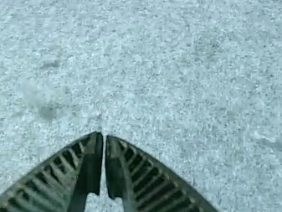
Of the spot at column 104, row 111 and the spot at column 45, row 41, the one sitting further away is the spot at column 45, row 41.
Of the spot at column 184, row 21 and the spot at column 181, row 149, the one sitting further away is the spot at column 184, row 21.
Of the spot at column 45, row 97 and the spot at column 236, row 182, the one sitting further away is the spot at column 45, row 97.
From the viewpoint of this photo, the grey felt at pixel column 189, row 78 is 10.8 in away.
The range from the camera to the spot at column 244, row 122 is 9.5 in.
